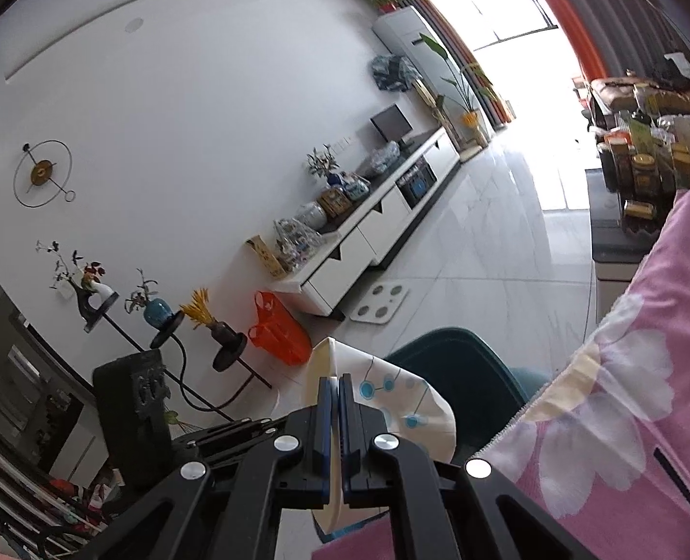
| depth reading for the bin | 0.3 m |
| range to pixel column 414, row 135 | 2.6 m |
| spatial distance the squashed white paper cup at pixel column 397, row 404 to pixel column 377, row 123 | 2.5 m |
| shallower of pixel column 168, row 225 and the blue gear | blue gear not visible |
